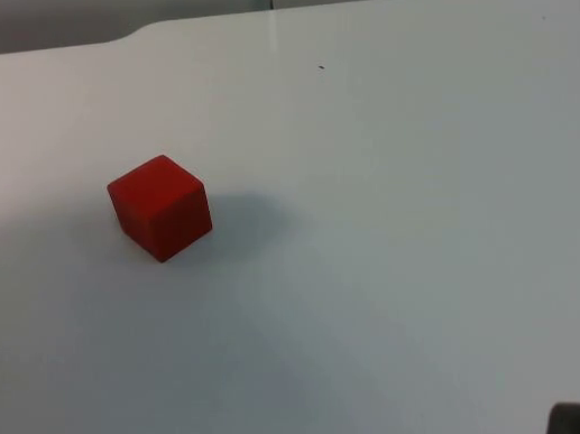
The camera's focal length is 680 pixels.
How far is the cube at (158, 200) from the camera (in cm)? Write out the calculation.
Physical span ≈ 6.7 cm
Opposite edges: (139, 166), (185, 246)
Span in the image = √((185 − 139)² + (246 − 166)²) = 92 px
Distance from the camera = focal length × physical span ÷ span in the image = 680 × 6.7 ÷ 92 = 49.5 cm
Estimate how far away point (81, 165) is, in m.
0.58
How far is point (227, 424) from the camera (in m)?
0.42
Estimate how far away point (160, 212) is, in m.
0.48
